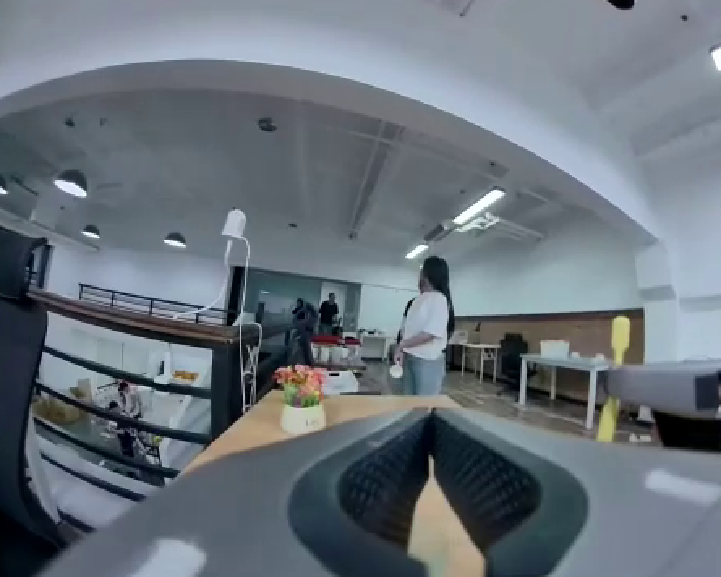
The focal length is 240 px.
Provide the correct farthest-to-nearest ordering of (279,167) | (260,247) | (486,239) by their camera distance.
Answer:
(260,247)
(486,239)
(279,167)

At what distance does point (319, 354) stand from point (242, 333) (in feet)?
3.600

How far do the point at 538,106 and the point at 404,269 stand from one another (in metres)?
4.830

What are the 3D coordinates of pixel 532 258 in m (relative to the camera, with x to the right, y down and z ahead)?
(2.974, -0.543, 3.574)

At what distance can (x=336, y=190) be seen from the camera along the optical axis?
4.365 m

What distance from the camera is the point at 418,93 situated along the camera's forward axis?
1.004 meters

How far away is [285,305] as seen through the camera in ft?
19.018

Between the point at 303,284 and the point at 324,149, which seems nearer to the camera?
the point at 324,149

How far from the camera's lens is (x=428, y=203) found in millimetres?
4287

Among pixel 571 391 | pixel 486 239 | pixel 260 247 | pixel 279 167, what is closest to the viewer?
pixel 571 391

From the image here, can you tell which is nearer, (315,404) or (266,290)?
(315,404)

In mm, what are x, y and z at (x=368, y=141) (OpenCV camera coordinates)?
(36, -1966, 3031)

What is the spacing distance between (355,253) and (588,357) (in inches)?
199.27

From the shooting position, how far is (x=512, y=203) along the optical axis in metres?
3.391

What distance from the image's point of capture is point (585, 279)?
8.298ft

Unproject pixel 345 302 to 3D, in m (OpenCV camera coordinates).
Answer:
(-0.355, 0.329, 5.942)

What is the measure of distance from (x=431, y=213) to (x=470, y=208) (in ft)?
4.952

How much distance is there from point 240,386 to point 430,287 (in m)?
1.298

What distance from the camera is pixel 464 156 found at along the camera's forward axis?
108.97 inches

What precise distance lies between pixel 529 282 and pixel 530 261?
0.390m

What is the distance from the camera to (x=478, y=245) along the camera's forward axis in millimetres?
5086

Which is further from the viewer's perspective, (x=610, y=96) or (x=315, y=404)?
(x=610, y=96)

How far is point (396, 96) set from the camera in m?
0.990
